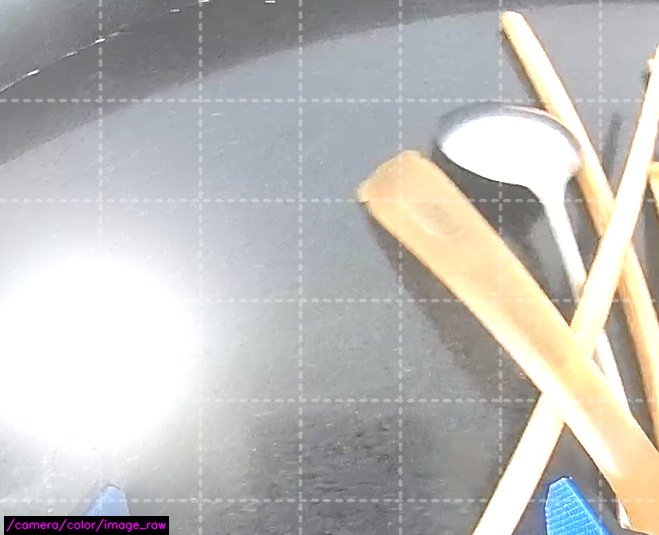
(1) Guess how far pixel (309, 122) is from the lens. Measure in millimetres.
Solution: 153
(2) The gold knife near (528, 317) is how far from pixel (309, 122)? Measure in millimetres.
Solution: 86
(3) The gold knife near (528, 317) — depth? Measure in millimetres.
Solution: 112
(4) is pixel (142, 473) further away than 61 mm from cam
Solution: Yes.
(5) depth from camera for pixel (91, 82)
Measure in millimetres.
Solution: 163
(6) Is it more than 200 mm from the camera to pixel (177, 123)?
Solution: No.
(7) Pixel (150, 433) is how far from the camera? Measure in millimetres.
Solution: 119
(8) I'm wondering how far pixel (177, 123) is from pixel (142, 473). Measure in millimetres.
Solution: 105
